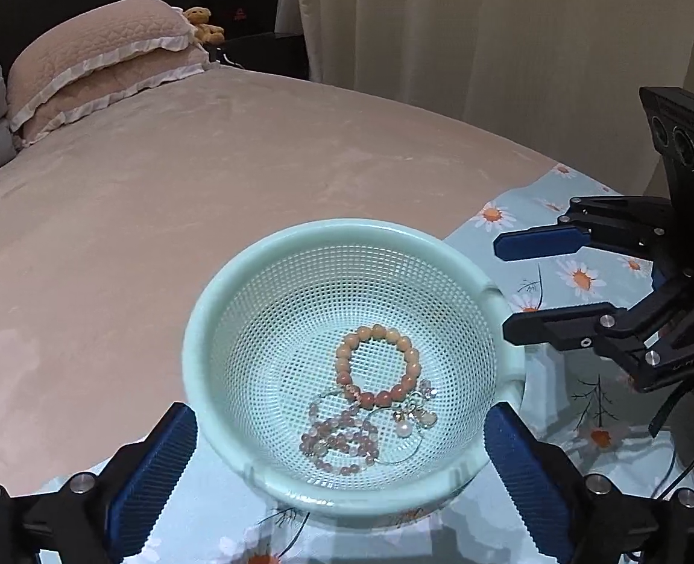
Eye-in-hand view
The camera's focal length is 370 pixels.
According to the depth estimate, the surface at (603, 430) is 9.4 inches from the camera.
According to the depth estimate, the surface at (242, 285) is 10.0 inches from the camera.
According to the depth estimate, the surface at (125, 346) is 11.1 inches from the camera.
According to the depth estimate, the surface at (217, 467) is 8.6 inches from the camera.
